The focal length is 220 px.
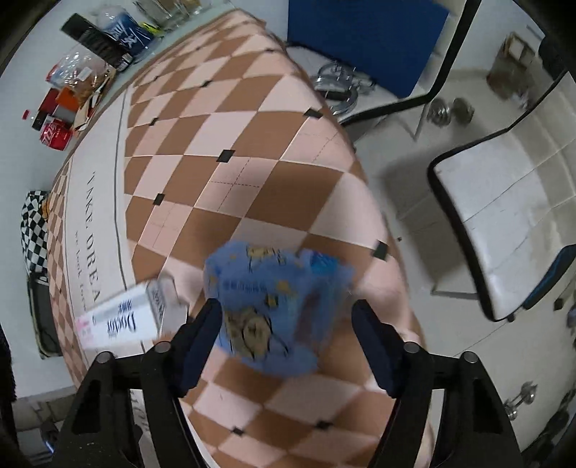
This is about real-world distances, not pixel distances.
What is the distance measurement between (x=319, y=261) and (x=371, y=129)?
1.031m

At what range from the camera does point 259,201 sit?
0.552ft

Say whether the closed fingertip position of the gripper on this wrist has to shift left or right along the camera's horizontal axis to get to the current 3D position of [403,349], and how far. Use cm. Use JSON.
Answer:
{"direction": "right", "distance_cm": 4.5}

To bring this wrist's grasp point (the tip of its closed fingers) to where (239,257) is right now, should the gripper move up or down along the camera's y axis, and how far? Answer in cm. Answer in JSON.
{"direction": "up", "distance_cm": 2.8}

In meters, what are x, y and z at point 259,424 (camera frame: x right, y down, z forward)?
(-0.024, 0.163, 0.151)

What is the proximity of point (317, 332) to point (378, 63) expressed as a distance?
2.053 ft

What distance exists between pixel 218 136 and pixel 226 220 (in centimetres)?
8.4

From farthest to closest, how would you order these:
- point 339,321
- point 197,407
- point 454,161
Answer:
point 454,161 > point 197,407 > point 339,321

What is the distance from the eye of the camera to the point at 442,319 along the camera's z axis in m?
0.733

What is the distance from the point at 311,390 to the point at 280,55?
0.328 meters

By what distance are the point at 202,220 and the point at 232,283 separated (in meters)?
0.079

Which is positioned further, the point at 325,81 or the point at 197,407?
the point at 325,81

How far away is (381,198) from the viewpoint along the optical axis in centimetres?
86.6

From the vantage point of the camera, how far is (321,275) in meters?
0.124

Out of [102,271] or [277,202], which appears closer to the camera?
[277,202]

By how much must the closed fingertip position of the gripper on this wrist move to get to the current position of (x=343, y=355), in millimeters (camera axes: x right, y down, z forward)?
(40, 43, 12)

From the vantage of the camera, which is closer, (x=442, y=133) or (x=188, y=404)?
(x=188, y=404)

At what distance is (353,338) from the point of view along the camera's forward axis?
5.54 inches

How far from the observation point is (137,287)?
0.153 metres

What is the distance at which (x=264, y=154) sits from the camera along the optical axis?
17.1cm

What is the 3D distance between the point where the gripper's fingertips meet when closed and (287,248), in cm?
4.5

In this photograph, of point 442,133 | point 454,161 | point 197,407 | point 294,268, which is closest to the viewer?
point 294,268

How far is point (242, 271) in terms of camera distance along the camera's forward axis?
130 mm

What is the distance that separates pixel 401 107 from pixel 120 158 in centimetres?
65.6

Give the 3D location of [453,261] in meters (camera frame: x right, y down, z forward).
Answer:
(0.710, 0.071, 0.751)

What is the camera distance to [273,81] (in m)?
0.177

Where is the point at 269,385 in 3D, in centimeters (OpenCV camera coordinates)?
(-1.3, 11.3, 15.3)
